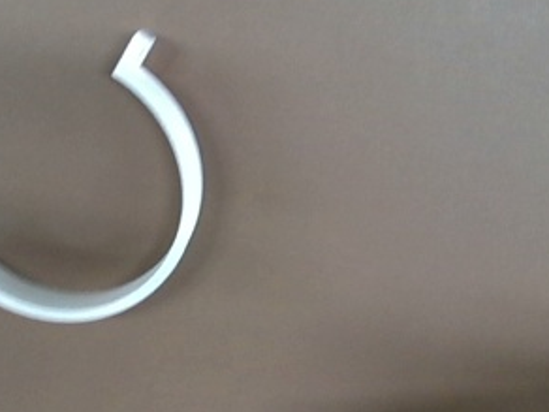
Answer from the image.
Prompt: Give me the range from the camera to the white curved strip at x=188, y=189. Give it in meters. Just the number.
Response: 0.400

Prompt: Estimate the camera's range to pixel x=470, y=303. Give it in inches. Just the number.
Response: 17.0

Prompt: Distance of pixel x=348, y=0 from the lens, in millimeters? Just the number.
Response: 390

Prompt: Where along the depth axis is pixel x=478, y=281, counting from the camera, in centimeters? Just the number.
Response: 42.8

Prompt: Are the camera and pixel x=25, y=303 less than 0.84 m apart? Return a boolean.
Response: True

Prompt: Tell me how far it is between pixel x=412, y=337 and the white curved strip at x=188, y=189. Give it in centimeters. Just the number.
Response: 16.1

